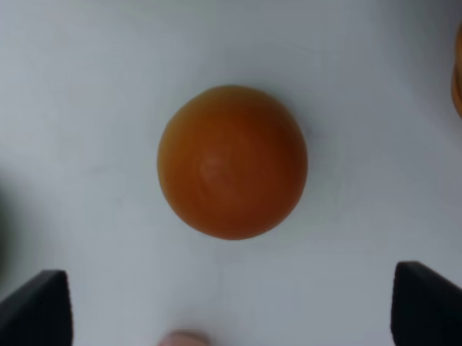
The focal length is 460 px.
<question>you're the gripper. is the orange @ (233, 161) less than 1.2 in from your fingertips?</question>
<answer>no</answer>
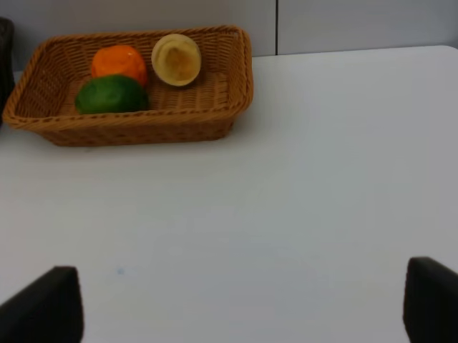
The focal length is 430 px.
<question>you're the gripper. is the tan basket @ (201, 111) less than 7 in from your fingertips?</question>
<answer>no</answer>
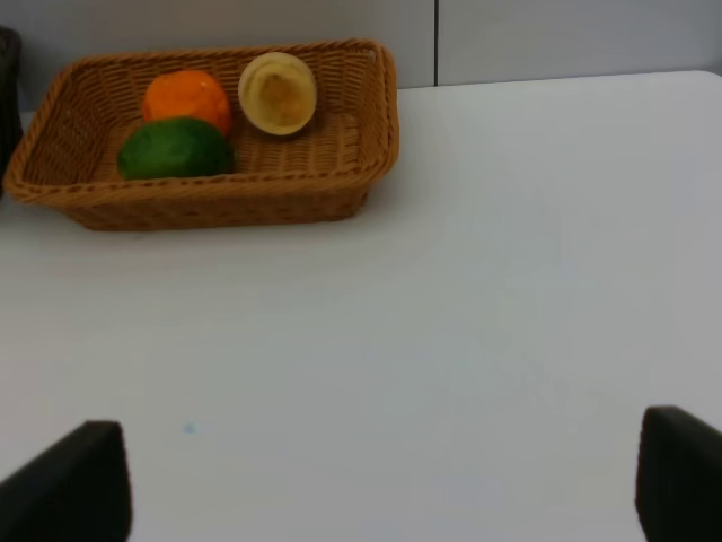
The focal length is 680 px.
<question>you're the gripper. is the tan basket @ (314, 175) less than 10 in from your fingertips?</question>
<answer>no</answer>
